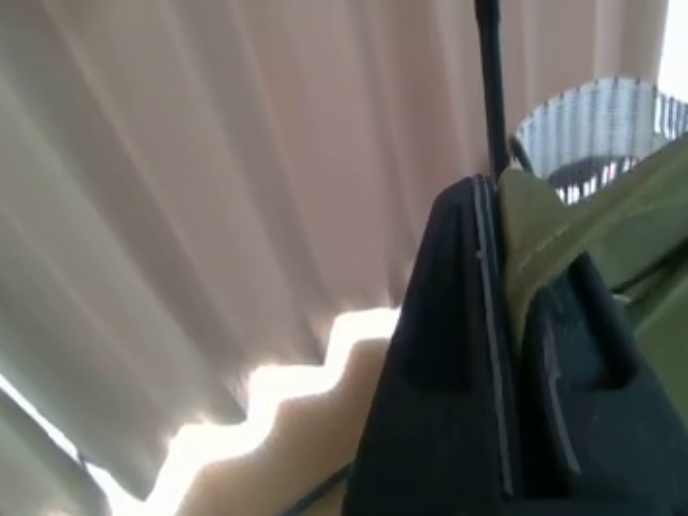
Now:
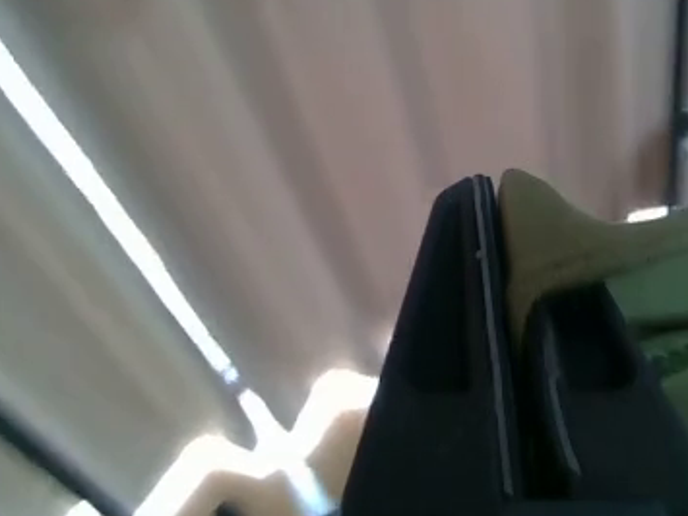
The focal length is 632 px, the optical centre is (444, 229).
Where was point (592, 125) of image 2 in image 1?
[430, 155]
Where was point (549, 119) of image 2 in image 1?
[388, 152]
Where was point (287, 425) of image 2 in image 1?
[142, 494]
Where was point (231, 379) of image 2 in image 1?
[72, 452]
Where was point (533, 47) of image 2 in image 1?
[366, 85]
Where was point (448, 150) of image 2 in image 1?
[290, 189]
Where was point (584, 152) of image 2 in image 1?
[426, 181]
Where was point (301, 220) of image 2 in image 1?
[137, 273]
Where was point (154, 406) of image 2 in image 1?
out of view
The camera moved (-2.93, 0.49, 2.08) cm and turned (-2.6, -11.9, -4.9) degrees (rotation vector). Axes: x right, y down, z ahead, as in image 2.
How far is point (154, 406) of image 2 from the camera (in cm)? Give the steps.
Match in image 1: out of view, so can't triangulate
Estimated depth ≈ 95.1 cm
